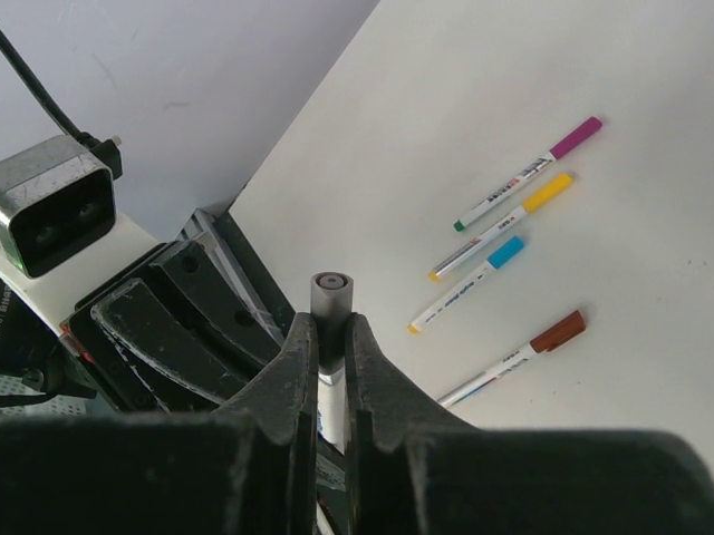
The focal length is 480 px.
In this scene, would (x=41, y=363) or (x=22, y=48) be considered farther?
(x=22, y=48)

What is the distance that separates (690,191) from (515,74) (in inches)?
7.58

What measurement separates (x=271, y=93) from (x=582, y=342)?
536mm

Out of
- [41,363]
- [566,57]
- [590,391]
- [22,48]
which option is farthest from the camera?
[22,48]

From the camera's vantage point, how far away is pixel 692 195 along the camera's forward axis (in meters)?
0.335

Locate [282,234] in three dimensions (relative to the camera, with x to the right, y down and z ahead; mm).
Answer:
(-93, -41, 597)

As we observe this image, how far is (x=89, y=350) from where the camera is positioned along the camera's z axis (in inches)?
7.29

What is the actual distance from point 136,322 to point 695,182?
362 mm

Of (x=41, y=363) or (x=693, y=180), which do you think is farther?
(x=693, y=180)

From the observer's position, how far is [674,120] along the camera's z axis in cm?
35.7

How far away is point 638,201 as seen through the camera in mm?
355

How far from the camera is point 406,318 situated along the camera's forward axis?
44.7cm

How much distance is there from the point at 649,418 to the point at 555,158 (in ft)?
0.685

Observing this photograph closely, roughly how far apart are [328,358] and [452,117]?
0.430m

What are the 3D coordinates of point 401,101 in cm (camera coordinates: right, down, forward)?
(4.9, -18.5, 53.9)

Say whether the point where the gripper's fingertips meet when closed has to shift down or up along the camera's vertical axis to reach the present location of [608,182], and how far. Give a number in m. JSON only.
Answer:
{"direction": "up", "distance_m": 0.082}

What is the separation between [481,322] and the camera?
0.400m

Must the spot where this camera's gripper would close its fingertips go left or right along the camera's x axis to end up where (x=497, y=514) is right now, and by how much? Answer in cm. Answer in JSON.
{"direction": "right", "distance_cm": 1.6}

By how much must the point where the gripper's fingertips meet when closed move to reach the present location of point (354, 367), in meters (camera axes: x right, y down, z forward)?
(0.006, 0.004, -0.049)

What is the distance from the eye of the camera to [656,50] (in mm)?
381

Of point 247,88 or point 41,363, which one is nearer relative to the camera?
point 41,363

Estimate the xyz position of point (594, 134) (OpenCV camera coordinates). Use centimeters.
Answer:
(19.0, -10.7, 39.1)

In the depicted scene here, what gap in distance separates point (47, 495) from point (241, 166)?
2.440 feet

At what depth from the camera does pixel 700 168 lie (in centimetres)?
33.7

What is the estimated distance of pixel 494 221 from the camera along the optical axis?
1.380 ft

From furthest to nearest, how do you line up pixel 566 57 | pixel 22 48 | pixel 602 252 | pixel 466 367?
pixel 22 48
pixel 566 57
pixel 466 367
pixel 602 252

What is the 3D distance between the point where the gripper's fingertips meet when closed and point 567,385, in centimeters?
25.9
